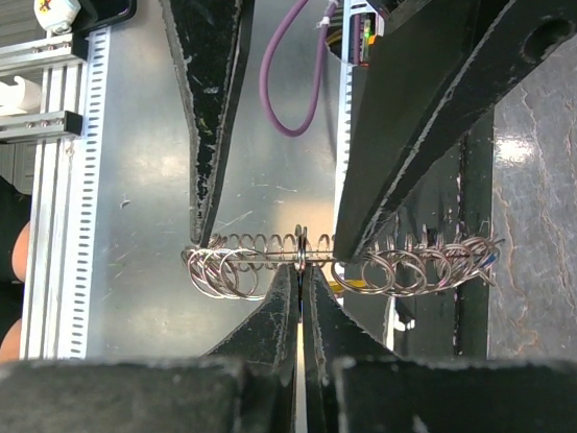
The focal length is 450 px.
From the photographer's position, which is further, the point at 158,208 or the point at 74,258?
the point at 74,258

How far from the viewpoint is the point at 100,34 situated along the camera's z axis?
64.0 centimetres

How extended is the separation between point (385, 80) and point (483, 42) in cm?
3.8

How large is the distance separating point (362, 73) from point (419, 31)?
39.5cm

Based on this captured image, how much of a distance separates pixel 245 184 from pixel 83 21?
1.152ft

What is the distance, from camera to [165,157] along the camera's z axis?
579 millimetres

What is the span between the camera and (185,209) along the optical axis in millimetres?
560

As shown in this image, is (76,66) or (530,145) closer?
(530,145)

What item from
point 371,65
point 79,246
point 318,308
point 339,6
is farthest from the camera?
point 79,246

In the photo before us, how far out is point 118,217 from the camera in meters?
0.60

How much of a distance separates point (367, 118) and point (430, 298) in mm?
346

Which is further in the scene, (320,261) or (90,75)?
(90,75)

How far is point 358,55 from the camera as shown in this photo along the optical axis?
48.5cm

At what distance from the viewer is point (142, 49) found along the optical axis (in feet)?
2.00

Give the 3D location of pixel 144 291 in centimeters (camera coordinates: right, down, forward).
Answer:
(-18.2, 9.5, 57.5)

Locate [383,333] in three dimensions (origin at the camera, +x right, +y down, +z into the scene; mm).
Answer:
(96, 118, 448)

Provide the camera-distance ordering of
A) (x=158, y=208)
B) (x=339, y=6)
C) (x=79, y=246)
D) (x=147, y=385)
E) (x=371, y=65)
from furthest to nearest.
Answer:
(x=79, y=246) > (x=158, y=208) > (x=339, y=6) > (x=371, y=65) > (x=147, y=385)

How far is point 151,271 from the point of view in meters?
0.57

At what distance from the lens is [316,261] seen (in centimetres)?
14.1

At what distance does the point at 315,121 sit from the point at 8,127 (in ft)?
1.52

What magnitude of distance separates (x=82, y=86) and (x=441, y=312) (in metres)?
0.56

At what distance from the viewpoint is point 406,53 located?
0.11 m

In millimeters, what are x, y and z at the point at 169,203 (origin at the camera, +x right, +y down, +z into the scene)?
(-149, -16, 571)
